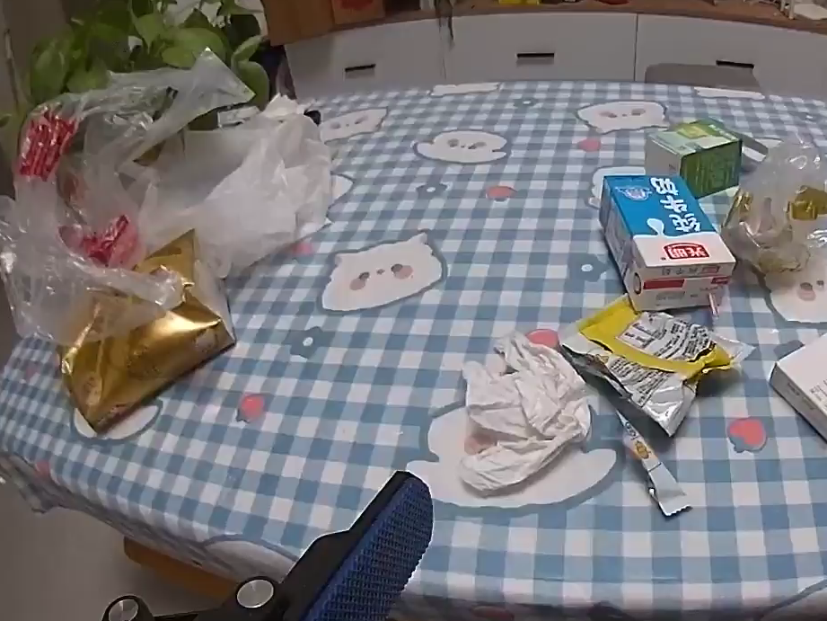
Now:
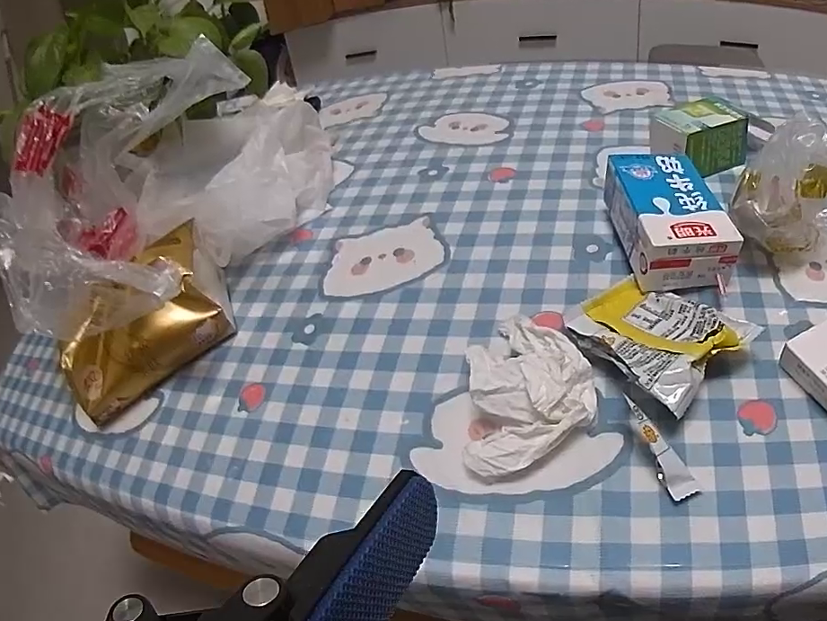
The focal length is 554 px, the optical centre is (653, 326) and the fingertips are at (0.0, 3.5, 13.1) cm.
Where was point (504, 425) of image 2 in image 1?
[499, 440]
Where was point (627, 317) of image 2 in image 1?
[620, 336]
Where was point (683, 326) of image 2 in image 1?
[676, 346]
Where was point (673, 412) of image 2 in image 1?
[665, 429]
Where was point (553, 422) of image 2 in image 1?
[547, 438]
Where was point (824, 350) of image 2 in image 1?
[814, 369]
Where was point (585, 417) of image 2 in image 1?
[578, 433]
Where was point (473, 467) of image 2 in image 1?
[469, 481]
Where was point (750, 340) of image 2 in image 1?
[741, 359]
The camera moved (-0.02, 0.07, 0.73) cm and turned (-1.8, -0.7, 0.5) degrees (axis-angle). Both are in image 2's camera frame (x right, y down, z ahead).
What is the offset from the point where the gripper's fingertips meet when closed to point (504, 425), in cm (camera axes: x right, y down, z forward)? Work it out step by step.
Same point in image 1: (499, 440)
Lens distortion: small
Corrected for the turn = (499, 440) rotated by (1.8, 0.7, -0.5) degrees = (508, 423)
Shift in x = 508 - 504 = 4 px, too small to triangulate
Estimated depth ~ 29.6 cm
Right of the camera ~ -8.3 cm
Down from the camera ~ 5.5 cm
From the fingertips = (right, down, depth) - fingertips = (-8.3, 5.5, 29.6) - (0.0, 3.5, 13.1) = (-8.3, 2.0, 16.5) cm
If I closed now, would that point be between the fingertips? no
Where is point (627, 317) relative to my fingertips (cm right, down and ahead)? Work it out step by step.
Same point in image 1: (620, 336)
Lens distortion: small
Corrected for the turn = (620, 336) rotated by (1.8, 0.7, -0.5) degrees = (627, 319)
Shift in y = 319 - 317 = 2 px, too small to triangulate
Estimated depth ~ 34.9 cm
Right of the camera = (x - centre x) * depth / focal length = (627 - 653) * 34.9 / 554 = -1.6 cm
Down from the camera = (y - centre y) * depth / focal length = (317 - 326) * 34.9 / 554 = -0.6 cm
From the fingertips = (right, down, depth) - fingertips = (-1.6, -0.6, 34.9) - (0.0, 3.5, 13.1) = (-1.6, -4.1, 21.8) cm
If I closed now, would that point be between the fingertips? no
